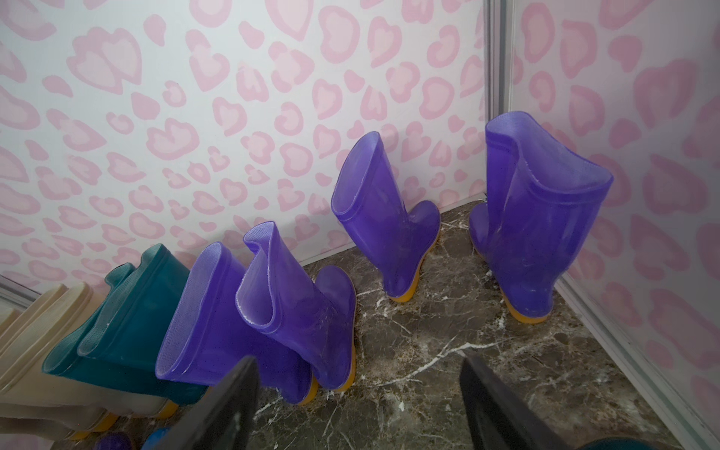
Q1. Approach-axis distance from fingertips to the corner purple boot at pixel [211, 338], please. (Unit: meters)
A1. Estimated 0.133 m.

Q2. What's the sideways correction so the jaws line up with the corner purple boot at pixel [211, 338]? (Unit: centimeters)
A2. 16.3 cm to the left or so.

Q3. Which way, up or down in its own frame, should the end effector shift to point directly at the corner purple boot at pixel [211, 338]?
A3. It's down.

